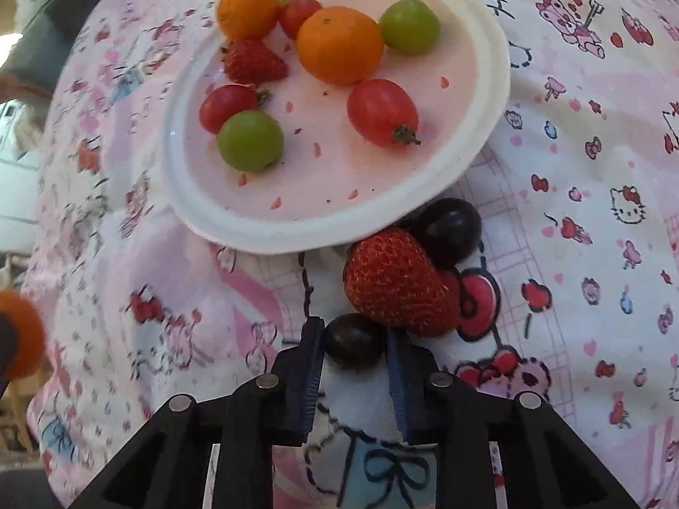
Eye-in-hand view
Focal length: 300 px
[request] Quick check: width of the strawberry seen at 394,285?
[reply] around 2.9 centimeters
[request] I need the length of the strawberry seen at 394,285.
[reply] around 4.2 centimeters
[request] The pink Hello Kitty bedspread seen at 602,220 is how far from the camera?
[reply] around 9.2 centimeters
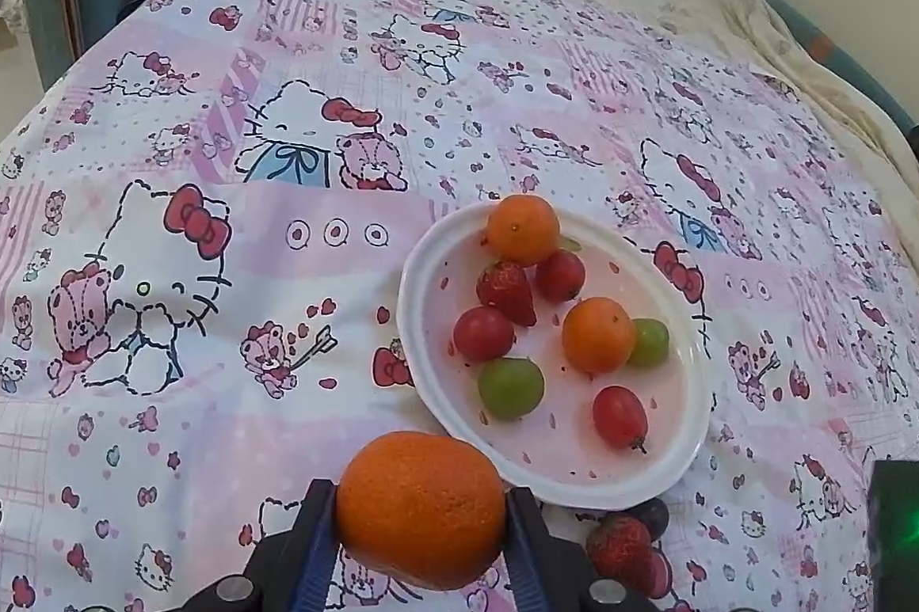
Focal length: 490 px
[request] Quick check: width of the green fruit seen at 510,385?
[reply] around 3.4 centimeters
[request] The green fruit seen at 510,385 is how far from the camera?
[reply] around 23.9 centimeters
